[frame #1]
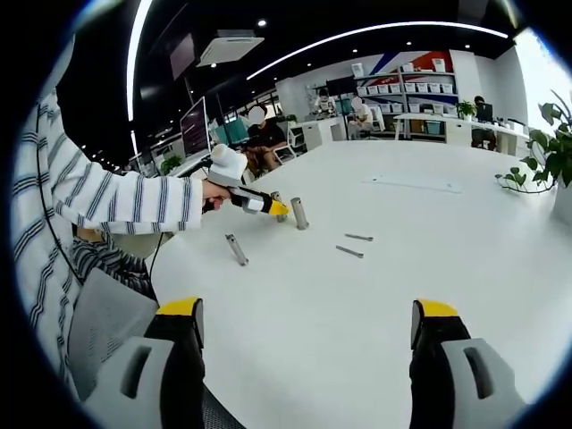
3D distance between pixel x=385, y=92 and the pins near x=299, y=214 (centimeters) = 528
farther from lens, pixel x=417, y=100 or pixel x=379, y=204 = pixel x=417, y=100
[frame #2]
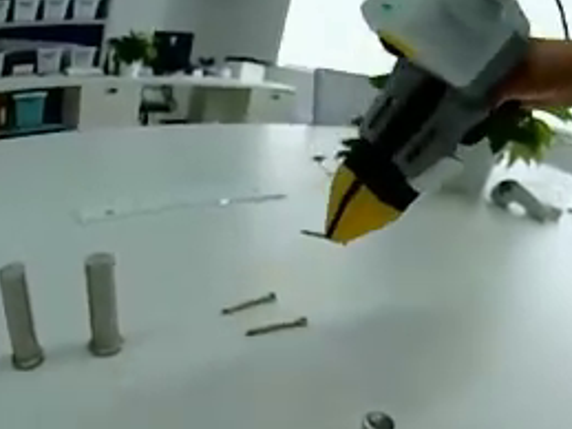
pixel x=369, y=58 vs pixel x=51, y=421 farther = pixel x=369, y=58
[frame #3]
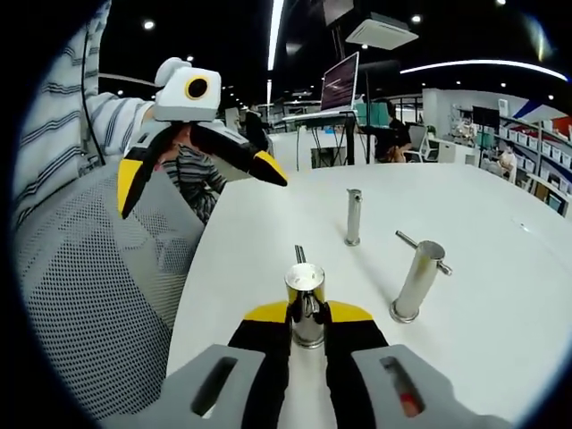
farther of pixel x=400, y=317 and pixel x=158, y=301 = pixel x=158, y=301
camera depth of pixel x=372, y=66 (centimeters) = 133
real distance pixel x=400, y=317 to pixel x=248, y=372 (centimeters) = 12
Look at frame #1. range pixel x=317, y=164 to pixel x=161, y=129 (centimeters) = 544
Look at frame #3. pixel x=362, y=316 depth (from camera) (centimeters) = 9
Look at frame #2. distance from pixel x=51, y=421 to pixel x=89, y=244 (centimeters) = 25
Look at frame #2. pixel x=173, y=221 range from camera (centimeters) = 53
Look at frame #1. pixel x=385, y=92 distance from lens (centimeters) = 378
